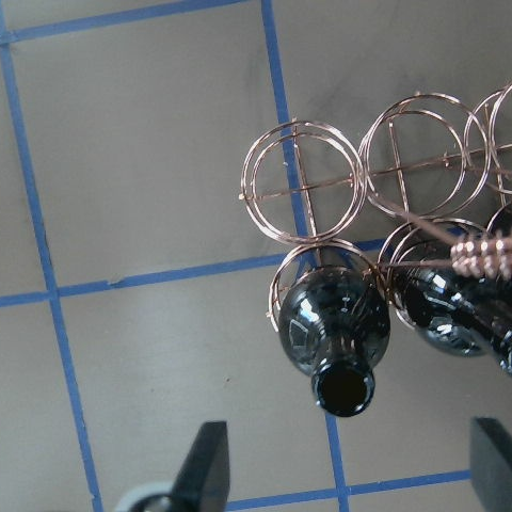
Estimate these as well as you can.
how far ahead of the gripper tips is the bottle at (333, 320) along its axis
10.9 centimeters
